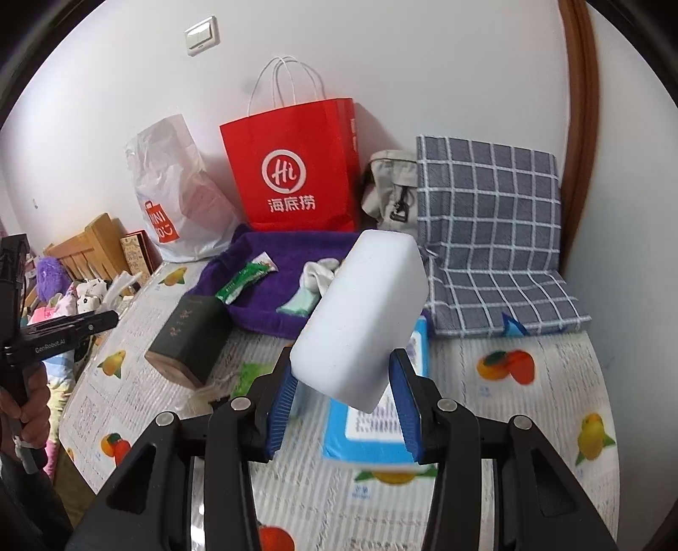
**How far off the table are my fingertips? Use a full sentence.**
To bring its tips level with the table, the hand must descend 16.0 cm.

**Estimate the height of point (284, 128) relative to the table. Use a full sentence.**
Measured up from the table, point (284, 128) is at 23.3 cm.

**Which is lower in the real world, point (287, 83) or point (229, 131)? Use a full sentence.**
Of point (287, 83) and point (229, 131), point (229, 131) is lower.

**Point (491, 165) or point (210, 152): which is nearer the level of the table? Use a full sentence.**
Of point (491, 165) and point (210, 152), point (491, 165) is lower.

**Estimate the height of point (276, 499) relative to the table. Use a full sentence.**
Measured up from the table, point (276, 499) is at 0.0 cm.

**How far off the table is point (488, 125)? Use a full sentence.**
Relative to the table, the height of point (488, 125) is 22.0 cm.

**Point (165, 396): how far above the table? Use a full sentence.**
Measured up from the table, point (165, 396) is at 0.0 cm.

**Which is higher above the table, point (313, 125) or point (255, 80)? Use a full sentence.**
Of point (313, 125) and point (255, 80), point (255, 80) is higher.

